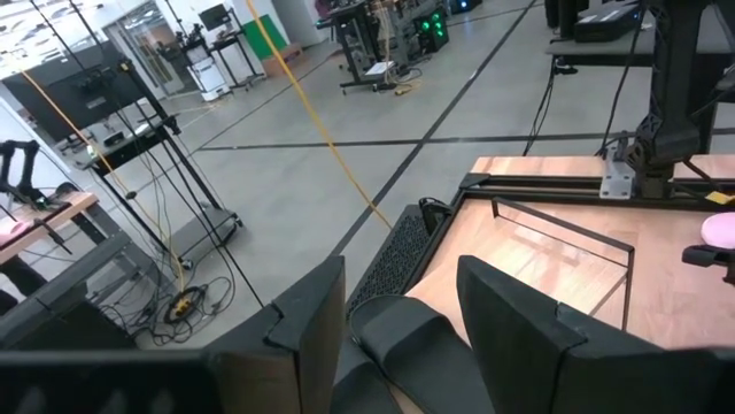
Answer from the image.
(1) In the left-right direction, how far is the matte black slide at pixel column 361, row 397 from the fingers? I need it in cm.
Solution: 2.0 cm left
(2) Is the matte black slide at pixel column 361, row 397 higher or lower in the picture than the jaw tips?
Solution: lower
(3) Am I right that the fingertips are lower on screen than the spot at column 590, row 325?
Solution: no
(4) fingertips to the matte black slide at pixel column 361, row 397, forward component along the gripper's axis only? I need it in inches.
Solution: roughly 7.7 in
